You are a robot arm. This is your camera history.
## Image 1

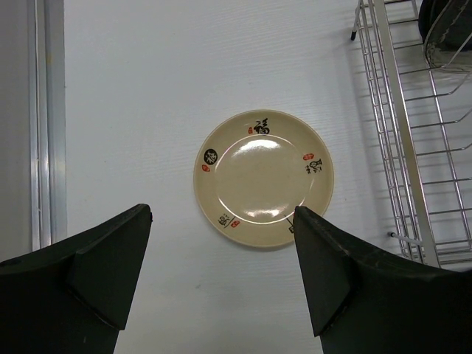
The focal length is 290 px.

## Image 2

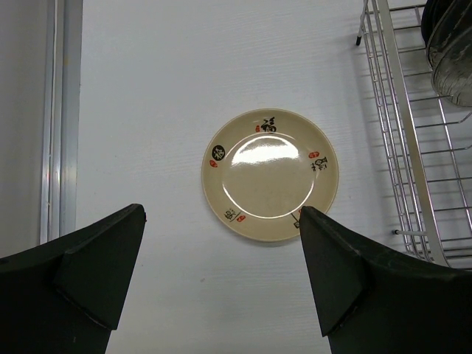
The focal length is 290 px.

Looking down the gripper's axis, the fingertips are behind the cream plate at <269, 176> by 13.3 cm.
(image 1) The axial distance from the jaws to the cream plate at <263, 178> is 12.8 cm.
